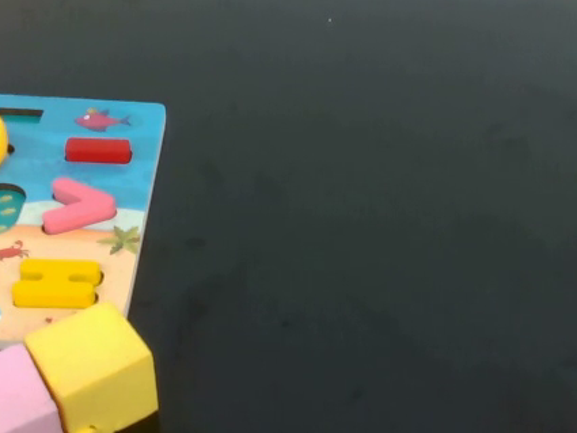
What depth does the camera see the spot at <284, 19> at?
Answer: about 53.5 centimetres
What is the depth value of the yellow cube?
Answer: about 28.1 centimetres
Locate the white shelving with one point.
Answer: no white shelving visible
